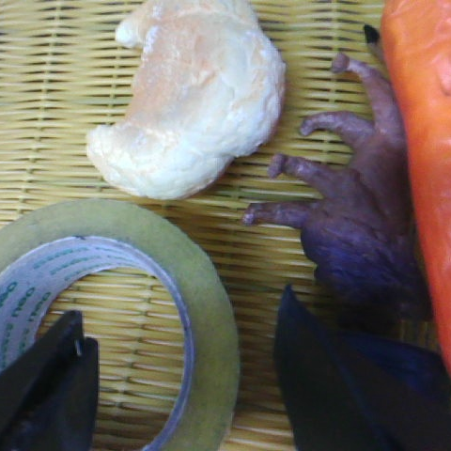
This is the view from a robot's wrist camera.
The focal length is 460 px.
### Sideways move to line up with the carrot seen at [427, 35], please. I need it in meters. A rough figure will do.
0.09 m to the right

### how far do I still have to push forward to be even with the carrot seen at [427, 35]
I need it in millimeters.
81 mm

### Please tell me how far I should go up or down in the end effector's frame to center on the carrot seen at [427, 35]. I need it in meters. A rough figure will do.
0.07 m up

